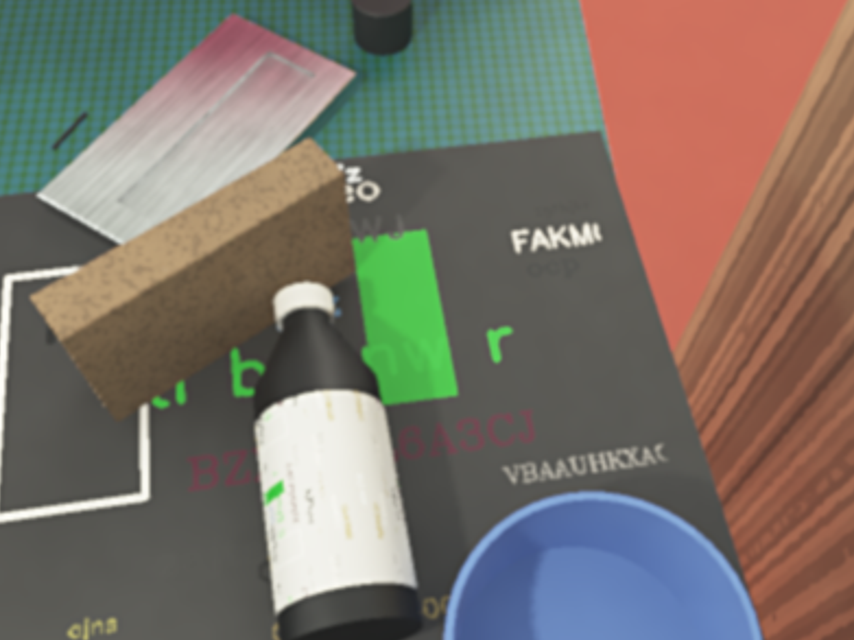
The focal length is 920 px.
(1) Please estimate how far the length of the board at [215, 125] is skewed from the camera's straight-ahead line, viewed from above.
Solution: 32°
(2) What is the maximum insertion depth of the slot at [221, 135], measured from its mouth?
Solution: 0.3 cm
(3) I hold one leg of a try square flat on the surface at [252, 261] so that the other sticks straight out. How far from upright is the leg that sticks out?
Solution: 90°
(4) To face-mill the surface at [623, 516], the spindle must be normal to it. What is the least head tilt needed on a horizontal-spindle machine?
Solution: 2°
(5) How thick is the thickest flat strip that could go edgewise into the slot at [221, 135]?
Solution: 3.8 cm
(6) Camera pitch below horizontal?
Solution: 58°
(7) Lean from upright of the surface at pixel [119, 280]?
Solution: 90°
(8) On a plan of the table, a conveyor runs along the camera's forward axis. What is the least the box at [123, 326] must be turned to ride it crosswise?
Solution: 39°
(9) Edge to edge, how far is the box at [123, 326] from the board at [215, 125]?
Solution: 2.5 cm
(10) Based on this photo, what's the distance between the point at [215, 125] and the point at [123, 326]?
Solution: 19.0 cm
